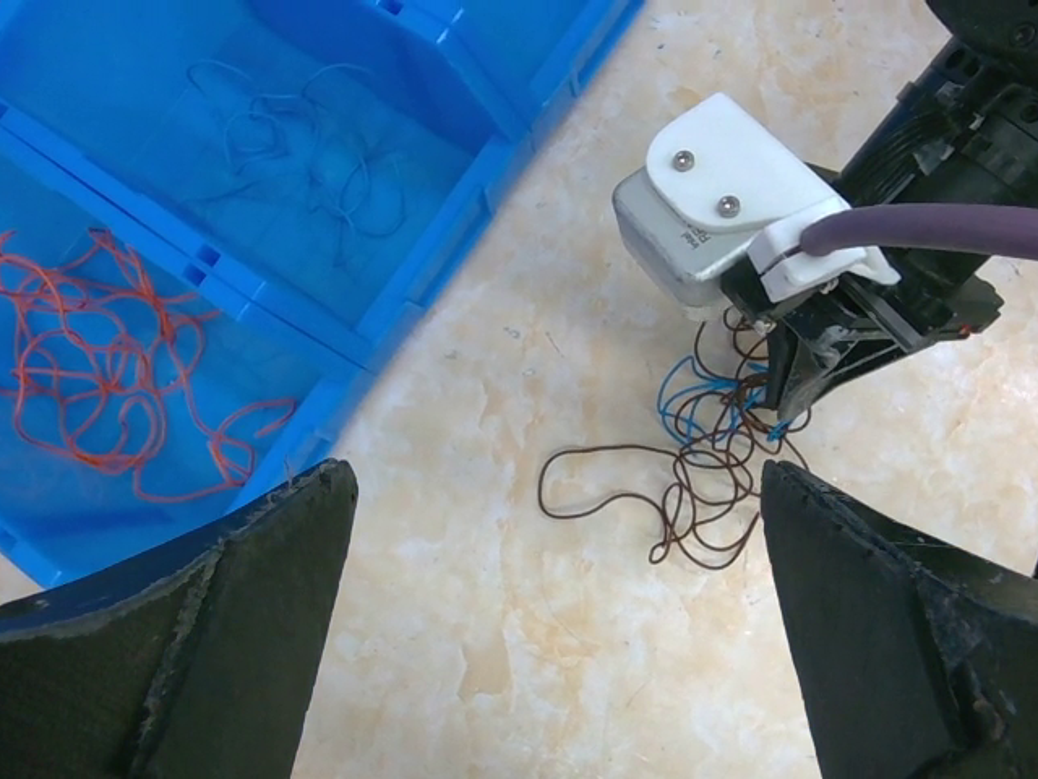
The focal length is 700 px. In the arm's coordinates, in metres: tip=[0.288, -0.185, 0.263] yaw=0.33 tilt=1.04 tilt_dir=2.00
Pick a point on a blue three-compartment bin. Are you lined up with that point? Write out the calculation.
Blue three-compartment bin: at (292, 138)
Where the gripper would land if lowered vertically: (623, 495)
Offset right in the picture ≈ -0.201 m
Offset up in the picture ≈ 0.218 m
Picture right, in the arm's axes = (cos(yaw), sin(yaw)) = (cos(0.33), sin(0.33)) = (0.946, 0.324)
Picture up, in the arm's axes = (-sin(yaw), cos(yaw)) = (-0.324, 0.946)
Move = offset right × picture right + offset up × picture up = -0.201 × (0.946, 0.324) + 0.218 × (-0.324, 0.946) = (-0.261, 0.141) m
New position = tip + move = (0.288, -0.185) + (-0.261, 0.141) = (0.027, -0.044) m
Length of the move = √((-0.261)² + 0.141²) = 0.297 m
Lined up (within 0.02 m)? 0.297 ≥ 0.02, so no
